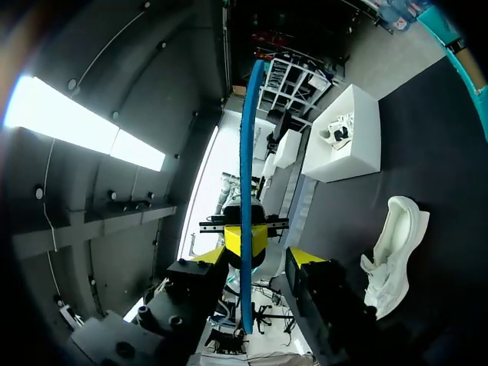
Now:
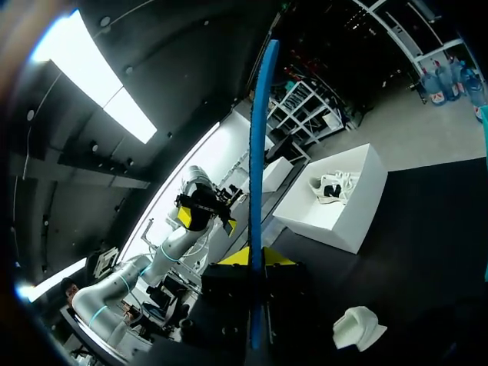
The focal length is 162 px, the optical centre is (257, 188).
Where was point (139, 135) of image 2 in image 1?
[151, 166]
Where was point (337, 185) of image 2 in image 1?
[343, 127]
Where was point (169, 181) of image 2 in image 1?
[194, 197]
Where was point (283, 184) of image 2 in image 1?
[299, 152]
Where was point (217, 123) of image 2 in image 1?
[216, 127]
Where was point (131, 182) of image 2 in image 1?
[159, 212]
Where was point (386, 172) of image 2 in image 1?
[376, 102]
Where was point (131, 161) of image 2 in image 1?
[151, 194]
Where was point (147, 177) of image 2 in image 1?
[171, 202]
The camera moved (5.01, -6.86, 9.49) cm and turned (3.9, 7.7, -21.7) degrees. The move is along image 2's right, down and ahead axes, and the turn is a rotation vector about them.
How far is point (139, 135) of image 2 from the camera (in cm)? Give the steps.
Same point in image 1: (151, 166)
Lens distortion: too large to triangulate
Estimated depth ≈ 165.7 cm
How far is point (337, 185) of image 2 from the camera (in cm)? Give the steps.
Same point in image 1: (343, 127)
Lens distortion: too large to triangulate
Estimated depth ≈ 54.7 cm
